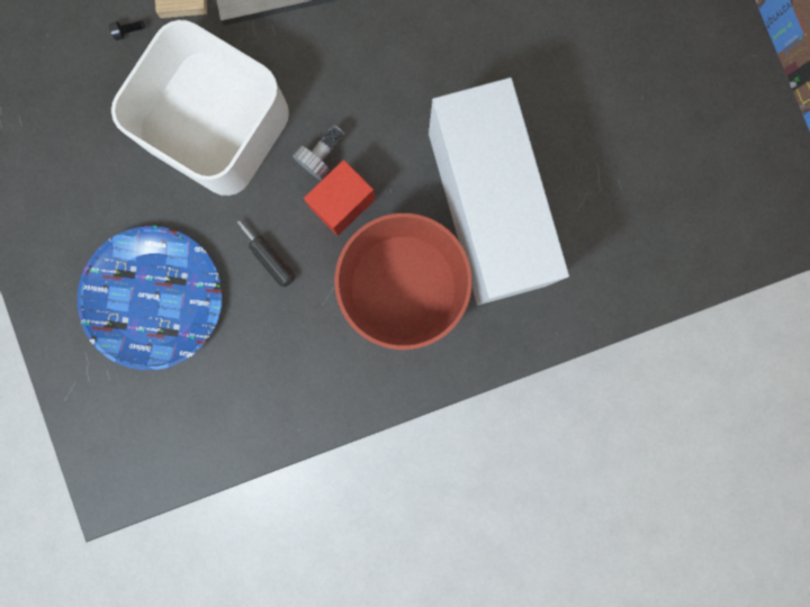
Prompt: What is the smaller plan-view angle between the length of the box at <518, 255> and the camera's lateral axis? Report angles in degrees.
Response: 75

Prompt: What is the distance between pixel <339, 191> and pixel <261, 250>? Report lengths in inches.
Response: 5.1

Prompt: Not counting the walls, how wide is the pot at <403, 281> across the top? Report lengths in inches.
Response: 6.0

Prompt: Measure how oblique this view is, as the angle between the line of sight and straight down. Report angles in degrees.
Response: 3

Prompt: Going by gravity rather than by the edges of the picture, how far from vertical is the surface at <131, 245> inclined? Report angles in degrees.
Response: 66

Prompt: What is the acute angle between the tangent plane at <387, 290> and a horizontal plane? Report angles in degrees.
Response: 0

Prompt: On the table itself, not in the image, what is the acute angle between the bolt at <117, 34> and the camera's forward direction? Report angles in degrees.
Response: 75

